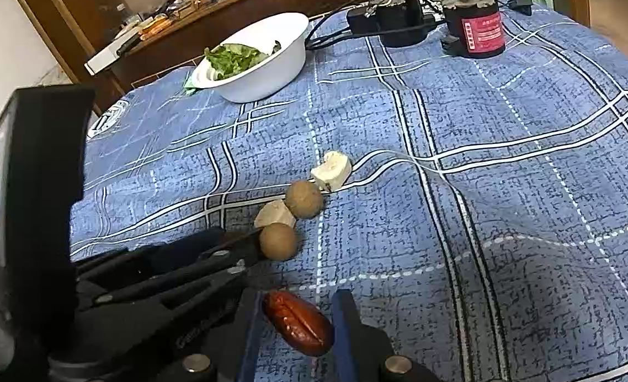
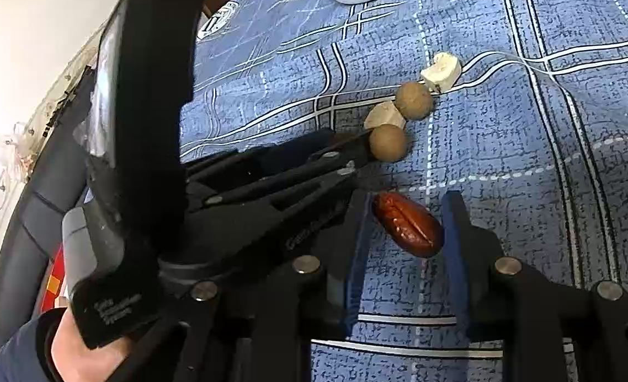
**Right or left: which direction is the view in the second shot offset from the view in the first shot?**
left

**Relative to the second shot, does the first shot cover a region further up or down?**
up

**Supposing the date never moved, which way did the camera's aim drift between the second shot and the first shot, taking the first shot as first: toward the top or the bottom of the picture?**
the bottom

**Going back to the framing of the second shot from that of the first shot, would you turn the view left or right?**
left

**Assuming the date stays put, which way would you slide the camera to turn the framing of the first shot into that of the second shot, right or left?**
left

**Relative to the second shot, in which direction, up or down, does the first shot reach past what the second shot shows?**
up

